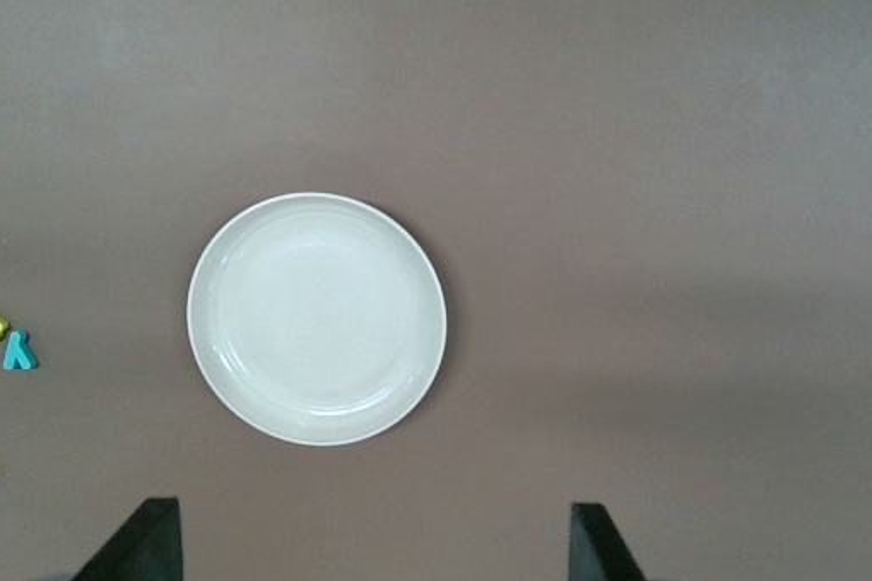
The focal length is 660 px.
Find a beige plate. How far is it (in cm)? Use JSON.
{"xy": [318, 318], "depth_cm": 52.3}
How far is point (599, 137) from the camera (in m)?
0.49
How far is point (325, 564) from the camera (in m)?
0.57
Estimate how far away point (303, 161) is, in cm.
50.3
